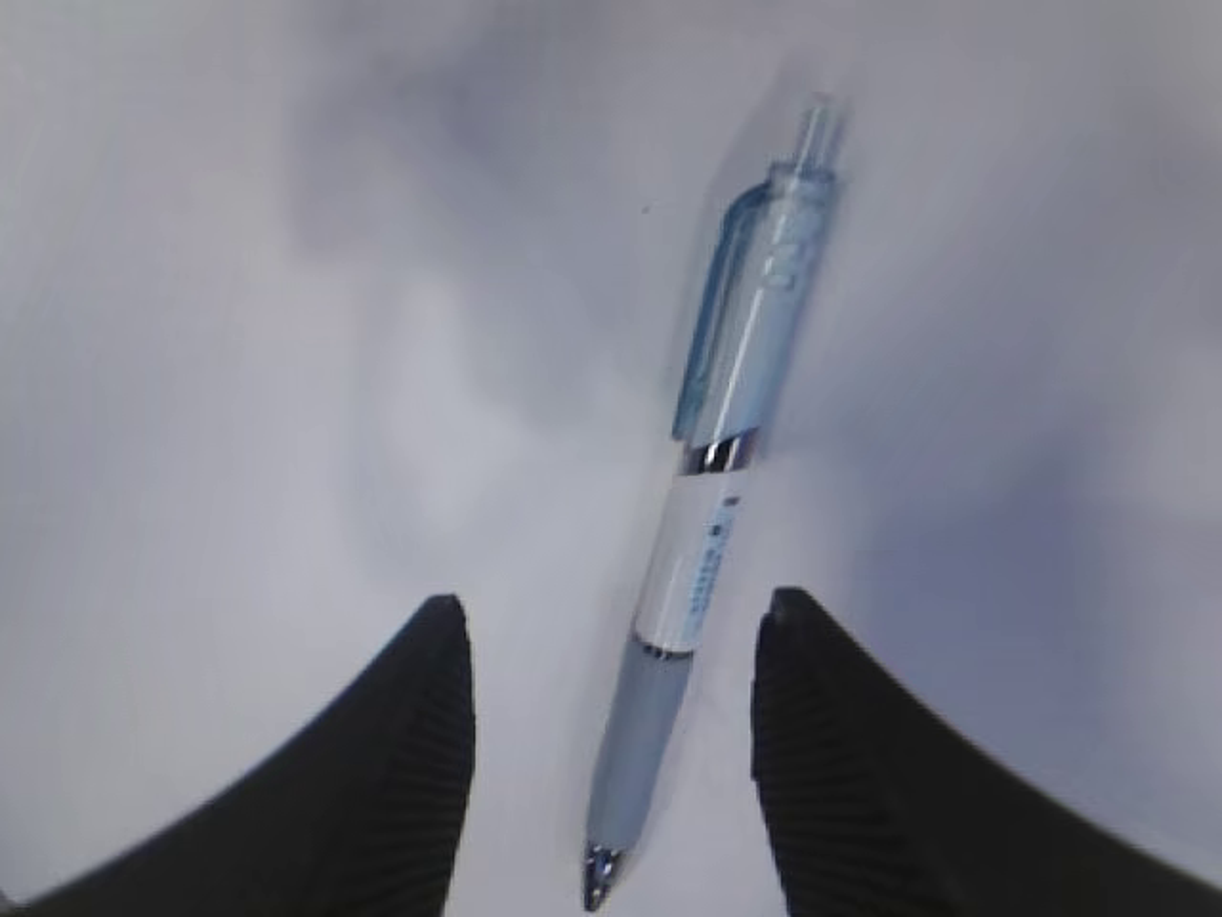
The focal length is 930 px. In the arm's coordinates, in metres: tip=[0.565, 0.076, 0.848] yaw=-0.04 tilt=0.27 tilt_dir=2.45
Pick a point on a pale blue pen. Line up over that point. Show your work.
Pale blue pen: pixel (711, 516)
Going straight down, the gripper lands at: (657, 495)
Error right in the image ≈ 0.010 m
Error up in the image ≈ -0.002 m
Image right, in the arm's axes = (cos(yaw), sin(yaw)) = (cos(-0.04), sin(-0.04)) = (0.999, -0.040)
Image up, in the arm's axes = (-sin(yaw), cos(yaw)) = (0.040, 0.999)
Move = error right × image right + error up × image up = 0.010 × (0.999, -0.040) + (-0.002) × (0.040, 0.999) = (0.010, -0.002) m
Goal = tip + move = (0.565, 0.076) + (0.010, -0.002) = (0.575, 0.074) m
Distance to move = √(0.010² + (-0.002)²) = 0.010 m
Lined up before moving (within 0.02 m)? 0.010 < 0.02, so yes
